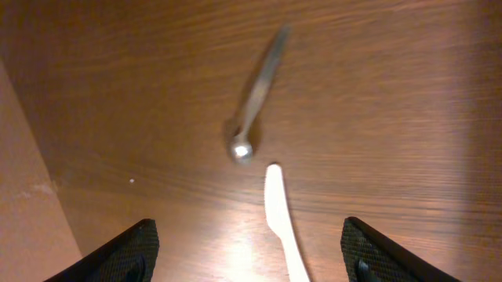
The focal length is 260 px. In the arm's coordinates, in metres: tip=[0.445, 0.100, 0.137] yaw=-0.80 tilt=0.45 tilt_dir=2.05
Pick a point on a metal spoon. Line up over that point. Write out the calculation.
Metal spoon: at (241, 148)
Going straight down, the gripper lands at: (321, 131)
Gap right in the picture: about -0.076 m
Gap up in the picture: about -0.027 m
Picture right, in the arm's axes = (cos(yaw), sin(yaw)) = (cos(-0.80), sin(-0.80)) = (0.697, -0.717)
Picture up, in the arm's axes = (-sin(yaw), cos(yaw)) = (0.717, 0.697)
Move = gap right * picture right + gap up * picture up = -0.076 * (0.697, -0.717) + (-0.027) * (0.717, 0.697) = (-0.072, 0.036) m
Goal = tip + move = (0.445, 0.100) + (-0.072, 0.036) = (0.373, 0.136) m
Length of the move = sqrt((-0.072)^2 + 0.036^2) = 0.080 m
Already lined up (within 0.02 m)? 0.080 >= 0.02, so no
